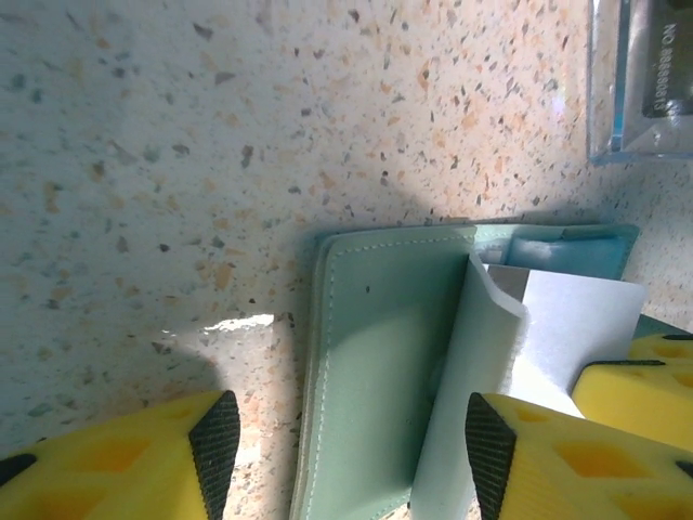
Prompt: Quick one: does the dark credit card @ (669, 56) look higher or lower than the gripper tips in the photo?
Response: higher

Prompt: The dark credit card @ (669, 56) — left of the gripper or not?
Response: nope

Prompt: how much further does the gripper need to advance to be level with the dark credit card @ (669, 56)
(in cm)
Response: 9.1 centimeters

